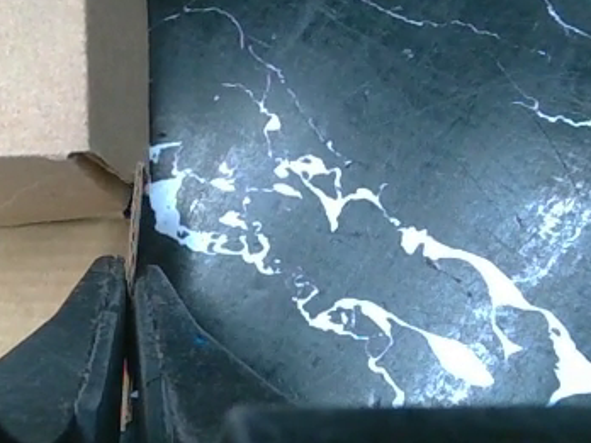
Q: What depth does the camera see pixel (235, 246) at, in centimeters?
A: 17.0
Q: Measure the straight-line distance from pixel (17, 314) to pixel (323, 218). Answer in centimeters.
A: 7.3
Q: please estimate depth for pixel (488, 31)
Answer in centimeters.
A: 17.9
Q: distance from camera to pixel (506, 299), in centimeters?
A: 17.0
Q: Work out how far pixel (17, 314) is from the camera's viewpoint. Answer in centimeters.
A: 16.1
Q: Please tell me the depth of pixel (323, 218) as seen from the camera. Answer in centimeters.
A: 17.2
